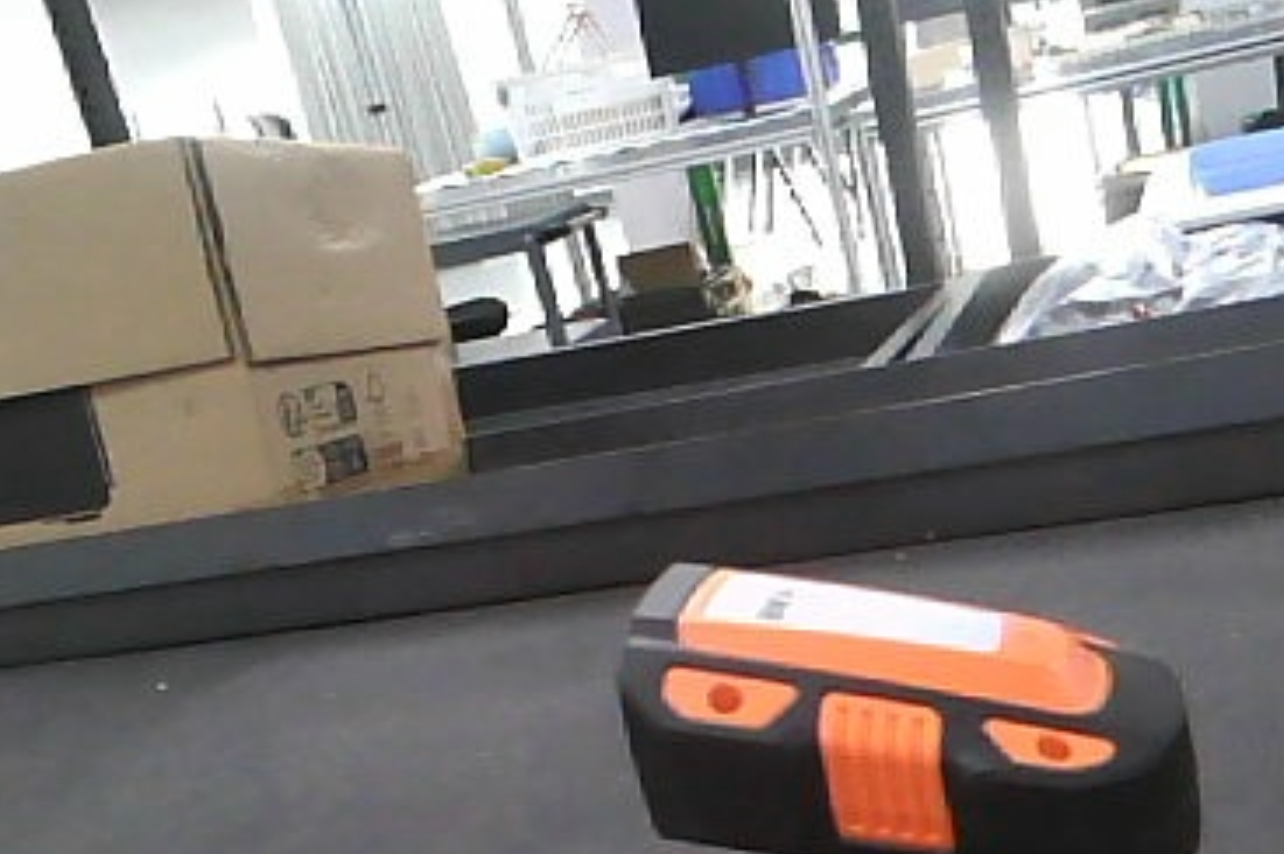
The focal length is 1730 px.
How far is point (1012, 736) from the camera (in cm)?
30.2
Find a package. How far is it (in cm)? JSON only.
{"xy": [159, 330], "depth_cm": 102.7}
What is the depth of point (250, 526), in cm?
103.4
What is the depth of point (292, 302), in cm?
109.3
